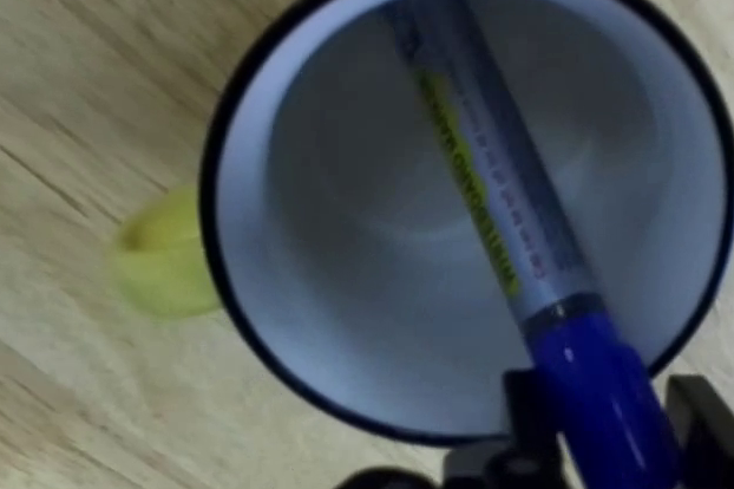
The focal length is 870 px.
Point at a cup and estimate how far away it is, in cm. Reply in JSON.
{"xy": [360, 295], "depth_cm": 20.3}
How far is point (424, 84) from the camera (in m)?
0.184
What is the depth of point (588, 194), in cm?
22.4
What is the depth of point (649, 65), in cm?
15.1
